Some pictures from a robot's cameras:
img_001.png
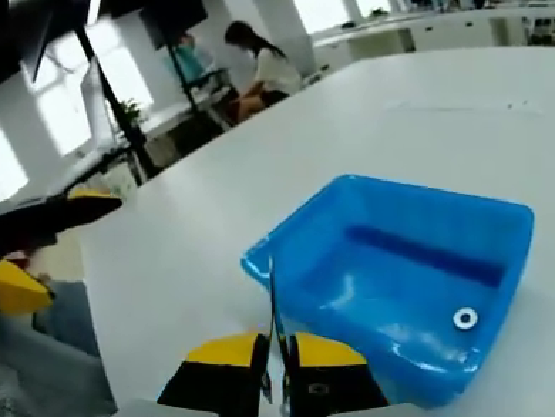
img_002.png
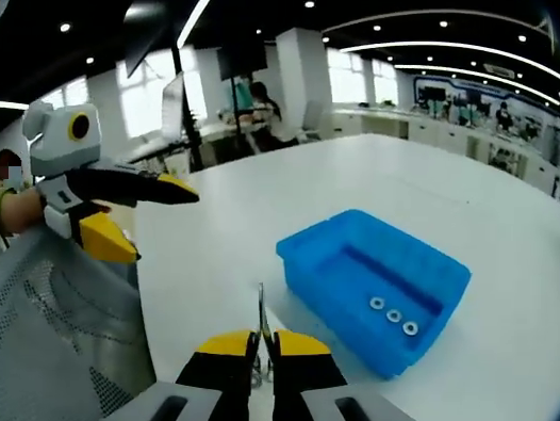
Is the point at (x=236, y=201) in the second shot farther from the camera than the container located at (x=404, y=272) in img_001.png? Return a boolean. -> True
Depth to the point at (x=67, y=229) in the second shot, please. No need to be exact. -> 11 centimetres.
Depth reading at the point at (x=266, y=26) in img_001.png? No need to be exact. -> 347 centimetres.
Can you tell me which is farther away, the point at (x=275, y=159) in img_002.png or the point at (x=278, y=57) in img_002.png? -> The point at (x=278, y=57) in img_002.png.
